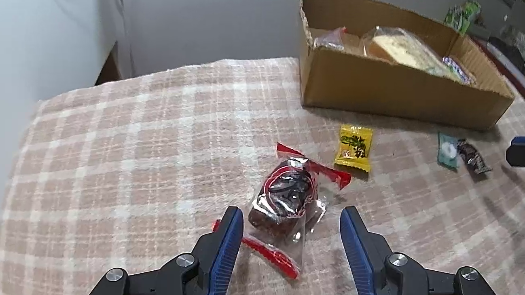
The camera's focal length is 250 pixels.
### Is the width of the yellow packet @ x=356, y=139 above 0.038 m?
No

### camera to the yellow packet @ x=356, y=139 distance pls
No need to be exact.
Somewhere near 20 cm.

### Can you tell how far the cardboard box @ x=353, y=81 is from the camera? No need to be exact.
I'd estimate 19 cm.

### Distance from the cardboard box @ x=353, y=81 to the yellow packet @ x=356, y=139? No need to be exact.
The distance is about 5 cm.

